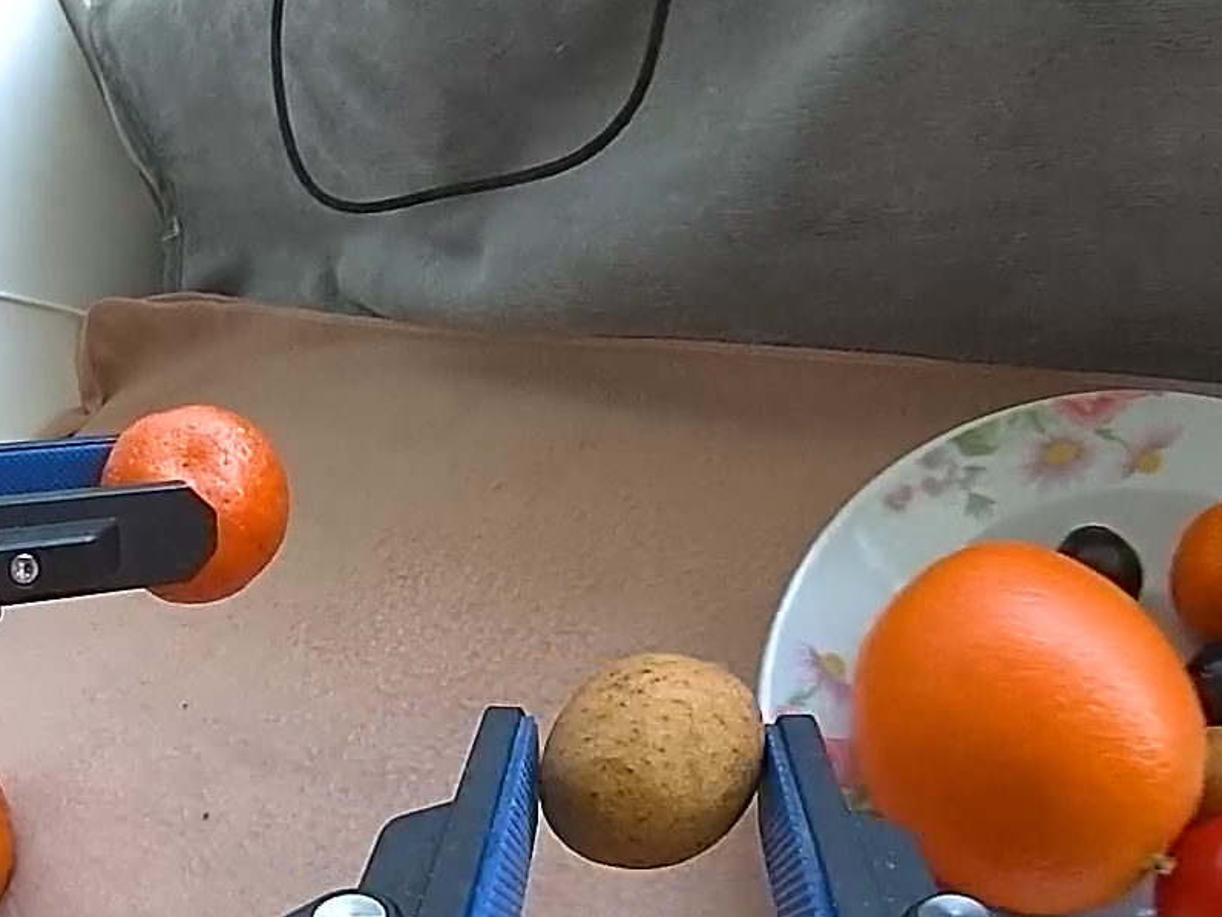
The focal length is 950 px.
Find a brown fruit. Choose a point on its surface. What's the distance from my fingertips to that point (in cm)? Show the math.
Where the fingertips would meet: pixel (644, 761), depth: about 12.9 cm
Brown fruit: pixel (650, 759), depth: about 10.8 cm
Ahead = object depth - fingertip depth = 10.8 - 12.9 = -2.1 cm
Right of the fingertips: about 0.1 cm
Down from the fingertips: about -0.6 cm
Distance = sqrt(ahead^2 + right^2 + down^2) = sqrt((-2.1)^2 + 0.1^2 + (-0.6)^2) = 2.2 cm
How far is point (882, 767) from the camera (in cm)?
16.7
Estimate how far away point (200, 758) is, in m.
0.26
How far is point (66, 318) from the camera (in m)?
0.43
